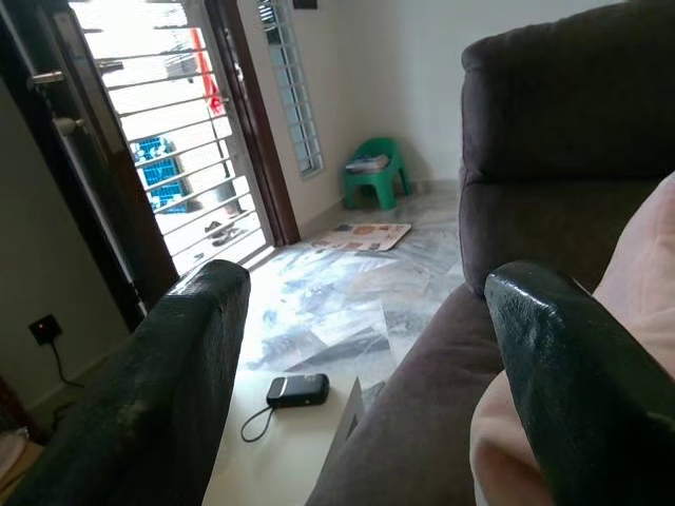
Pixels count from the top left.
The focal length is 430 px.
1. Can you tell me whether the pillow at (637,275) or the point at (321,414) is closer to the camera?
In the comparison between the pillow at (637,275) and the point at (321,414), the closer to the camera is the pillow at (637,275).
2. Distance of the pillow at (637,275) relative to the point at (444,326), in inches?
The pillow at (637,275) lies at a distance from the point at (444,326) of about 13.6 inches.
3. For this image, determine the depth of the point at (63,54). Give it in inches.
In this image, the depth of the point at (63,54) is roughly 32.8 inches.
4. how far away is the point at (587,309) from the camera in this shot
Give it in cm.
The camera is separated from the point at (587,309) by 7.1 centimetres.
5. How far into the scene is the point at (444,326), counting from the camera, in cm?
The point at (444,326) sits 64.1 centimetres from the camera.
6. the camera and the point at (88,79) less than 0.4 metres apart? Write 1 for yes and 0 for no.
0
